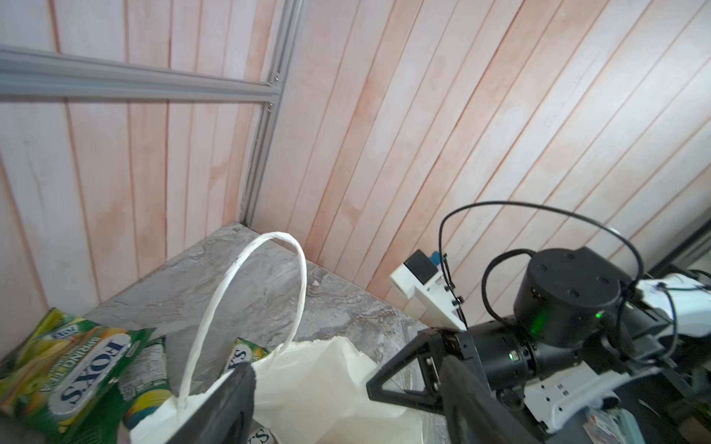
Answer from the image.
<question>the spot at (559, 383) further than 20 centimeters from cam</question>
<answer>Yes.</answer>
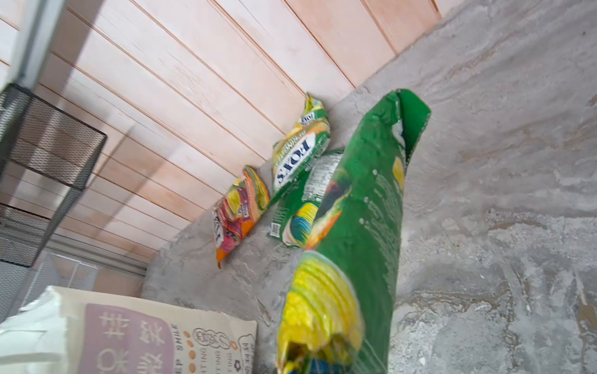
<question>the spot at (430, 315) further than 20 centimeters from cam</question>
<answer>Yes.</answer>
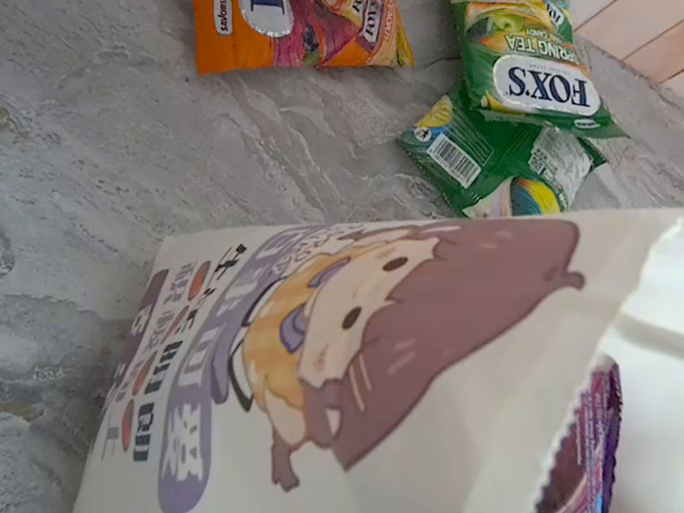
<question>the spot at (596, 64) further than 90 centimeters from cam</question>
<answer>No.</answer>
